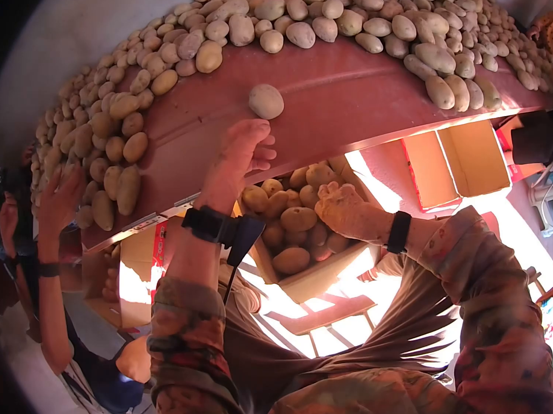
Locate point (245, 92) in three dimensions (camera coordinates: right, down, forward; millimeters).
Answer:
(-69, -221, 403)

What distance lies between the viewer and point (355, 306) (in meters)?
0.670

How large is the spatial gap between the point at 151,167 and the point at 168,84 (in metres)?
0.187

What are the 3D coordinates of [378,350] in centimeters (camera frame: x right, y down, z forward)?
(16.3, 25.1, 30.4)

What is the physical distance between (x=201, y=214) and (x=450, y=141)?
0.977 meters

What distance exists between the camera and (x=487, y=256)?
0.172 meters

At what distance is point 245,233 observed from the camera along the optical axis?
27.1 cm

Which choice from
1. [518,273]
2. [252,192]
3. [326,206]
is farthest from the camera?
[252,192]

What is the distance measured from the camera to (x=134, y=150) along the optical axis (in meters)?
0.378

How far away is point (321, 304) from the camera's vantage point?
0.679 meters

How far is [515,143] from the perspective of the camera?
1.549 feet

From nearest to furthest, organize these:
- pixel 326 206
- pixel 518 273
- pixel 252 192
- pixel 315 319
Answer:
pixel 518 273 < pixel 326 206 < pixel 252 192 < pixel 315 319

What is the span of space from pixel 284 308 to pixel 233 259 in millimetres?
486

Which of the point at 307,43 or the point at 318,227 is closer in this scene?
the point at 307,43

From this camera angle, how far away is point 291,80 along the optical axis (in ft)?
1.299

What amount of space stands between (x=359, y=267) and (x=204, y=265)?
1.782ft

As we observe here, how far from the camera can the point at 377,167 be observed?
72.6 centimetres

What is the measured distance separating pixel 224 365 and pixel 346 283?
523 millimetres

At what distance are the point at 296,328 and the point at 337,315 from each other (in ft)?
0.460

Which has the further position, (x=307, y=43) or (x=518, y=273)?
(x=307, y=43)

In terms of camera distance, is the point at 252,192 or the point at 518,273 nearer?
the point at 518,273

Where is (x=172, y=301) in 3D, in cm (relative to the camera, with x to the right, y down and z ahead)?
(-11.8, 10.1, 21.6)

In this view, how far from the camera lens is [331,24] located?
13.83 inches
